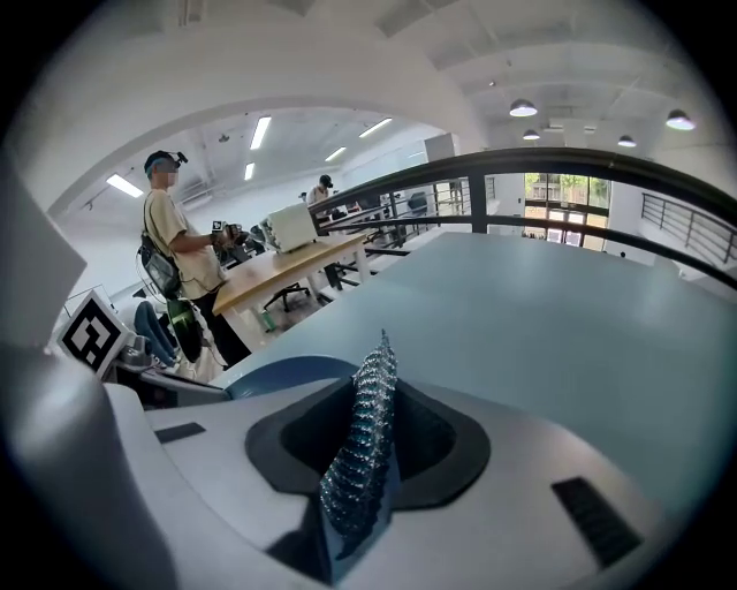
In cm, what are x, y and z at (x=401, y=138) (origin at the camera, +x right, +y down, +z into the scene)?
(93.0, -477.1, 424.6)

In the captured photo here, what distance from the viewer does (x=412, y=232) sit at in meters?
3.087

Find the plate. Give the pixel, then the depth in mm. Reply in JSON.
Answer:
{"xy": [283, 375], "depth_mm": 184}

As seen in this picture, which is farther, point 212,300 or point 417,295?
point 212,300

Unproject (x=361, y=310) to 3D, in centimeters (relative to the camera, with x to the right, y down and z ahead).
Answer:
(-1.7, 2.8, 30.2)

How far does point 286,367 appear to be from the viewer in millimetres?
183

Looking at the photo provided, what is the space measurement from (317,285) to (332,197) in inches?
50.88

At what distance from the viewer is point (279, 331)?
67.10 inches

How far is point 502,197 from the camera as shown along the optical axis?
4872mm

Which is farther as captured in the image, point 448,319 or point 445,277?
point 445,277

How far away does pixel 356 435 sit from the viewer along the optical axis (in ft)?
0.254

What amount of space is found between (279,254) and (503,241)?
128.2cm

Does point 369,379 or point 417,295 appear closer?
point 369,379

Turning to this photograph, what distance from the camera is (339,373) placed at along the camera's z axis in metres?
0.171

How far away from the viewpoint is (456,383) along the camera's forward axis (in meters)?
0.153

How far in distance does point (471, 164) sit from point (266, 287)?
91.4 centimetres

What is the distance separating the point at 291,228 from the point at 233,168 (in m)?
5.157

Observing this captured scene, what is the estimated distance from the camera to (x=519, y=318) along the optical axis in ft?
0.634

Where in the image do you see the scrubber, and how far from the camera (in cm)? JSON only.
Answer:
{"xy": [359, 433], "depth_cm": 7.7}
